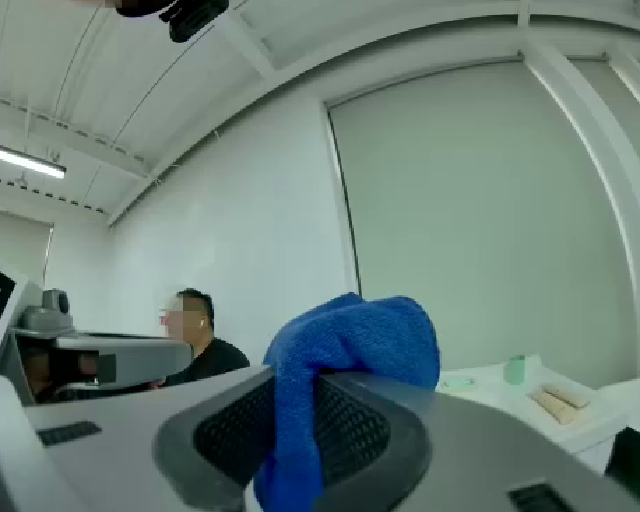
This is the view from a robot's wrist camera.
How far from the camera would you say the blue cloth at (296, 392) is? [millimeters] 88 millimeters
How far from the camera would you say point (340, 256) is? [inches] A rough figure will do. 40 inches
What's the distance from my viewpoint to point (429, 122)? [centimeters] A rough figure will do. 115 centimeters
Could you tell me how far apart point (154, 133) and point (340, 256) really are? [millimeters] 2241 millimeters
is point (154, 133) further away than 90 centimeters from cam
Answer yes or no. Yes
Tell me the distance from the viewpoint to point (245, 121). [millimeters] 1617 millimeters
